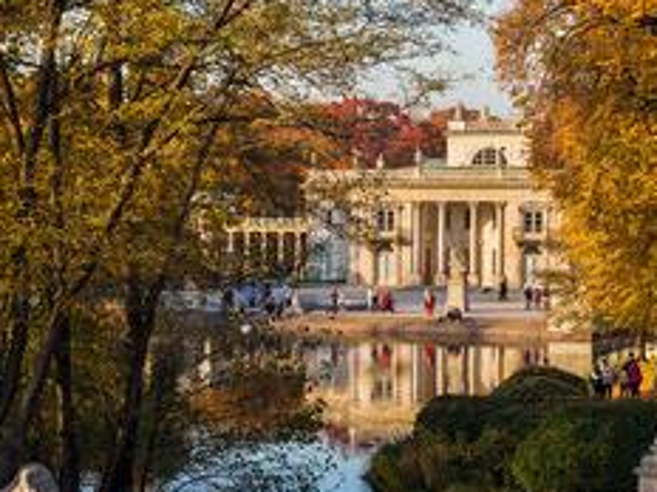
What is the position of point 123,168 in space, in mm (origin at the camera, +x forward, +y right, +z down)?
(17466, -2044, -782)

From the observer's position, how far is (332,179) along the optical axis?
2114cm

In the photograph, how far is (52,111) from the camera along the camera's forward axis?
17.9 meters

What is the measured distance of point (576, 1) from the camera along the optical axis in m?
25.8

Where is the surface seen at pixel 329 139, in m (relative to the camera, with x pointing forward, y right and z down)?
(20.08, 0.02, -1.23)

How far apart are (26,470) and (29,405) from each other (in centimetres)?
160

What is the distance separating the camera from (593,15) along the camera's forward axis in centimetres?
2578

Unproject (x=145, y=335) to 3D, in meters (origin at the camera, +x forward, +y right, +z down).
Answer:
(19.78, -2.05, 1.00)

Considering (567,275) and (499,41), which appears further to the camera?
(567,275)

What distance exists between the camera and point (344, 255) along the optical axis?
78.5 meters

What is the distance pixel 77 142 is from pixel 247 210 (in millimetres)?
2728

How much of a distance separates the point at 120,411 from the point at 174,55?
4.98 meters

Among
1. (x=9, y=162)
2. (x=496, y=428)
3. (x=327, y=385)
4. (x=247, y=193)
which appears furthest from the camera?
(x=327, y=385)

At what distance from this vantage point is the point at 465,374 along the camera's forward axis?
43.4 metres

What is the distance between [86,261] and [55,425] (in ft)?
17.3

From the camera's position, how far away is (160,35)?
672 inches

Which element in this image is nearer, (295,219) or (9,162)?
(9,162)

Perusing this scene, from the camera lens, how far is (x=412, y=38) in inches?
717

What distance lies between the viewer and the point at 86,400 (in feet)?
70.3

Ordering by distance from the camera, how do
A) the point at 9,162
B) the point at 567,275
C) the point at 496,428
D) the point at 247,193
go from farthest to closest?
1. the point at 567,275
2. the point at 496,428
3. the point at 247,193
4. the point at 9,162

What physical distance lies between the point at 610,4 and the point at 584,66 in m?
1.28

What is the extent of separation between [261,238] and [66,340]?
6141 millimetres

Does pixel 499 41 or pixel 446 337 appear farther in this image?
pixel 446 337
